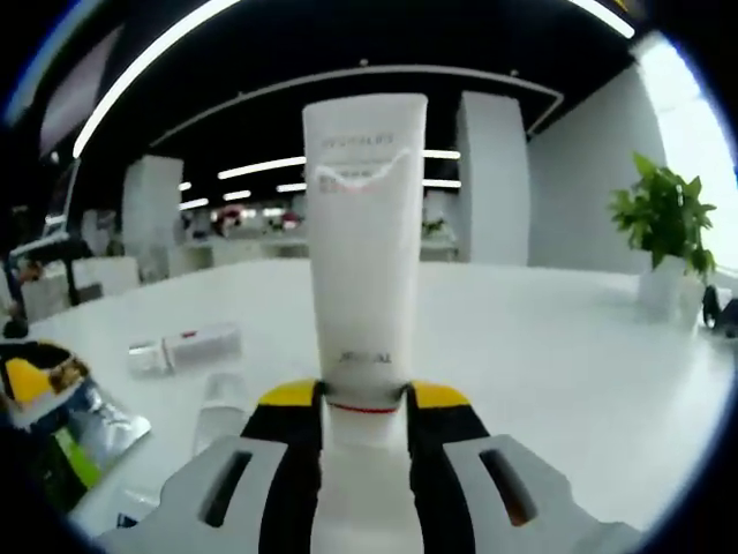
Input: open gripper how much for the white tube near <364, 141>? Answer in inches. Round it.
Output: 2
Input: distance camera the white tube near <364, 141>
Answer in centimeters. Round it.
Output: 9
